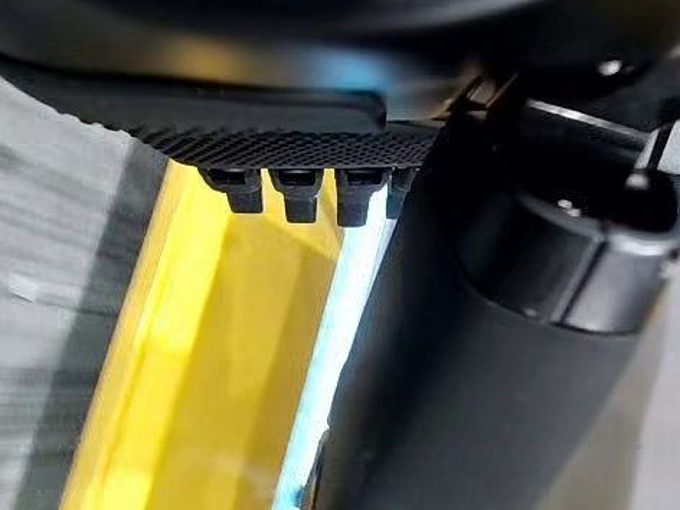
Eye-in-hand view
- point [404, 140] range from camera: 9.2 cm
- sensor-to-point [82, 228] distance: 65.3 cm
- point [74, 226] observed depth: 64.3 cm
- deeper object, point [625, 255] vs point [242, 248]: point [242, 248]
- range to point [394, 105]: 6.4 cm
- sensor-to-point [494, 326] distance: 6.4 cm
